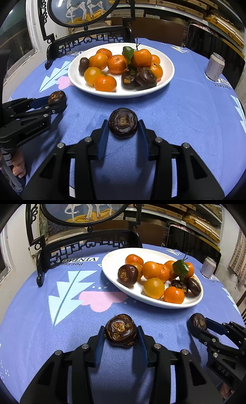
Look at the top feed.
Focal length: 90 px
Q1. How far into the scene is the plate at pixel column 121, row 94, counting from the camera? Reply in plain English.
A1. I'd estimate 12.9 cm.

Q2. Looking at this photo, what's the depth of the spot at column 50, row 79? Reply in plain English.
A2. Somewhere near 22.5 cm.

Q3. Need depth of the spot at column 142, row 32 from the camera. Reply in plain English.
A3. Estimated at 83.7 cm.

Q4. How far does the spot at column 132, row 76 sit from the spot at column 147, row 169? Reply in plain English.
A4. The distance is about 14.6 cm.

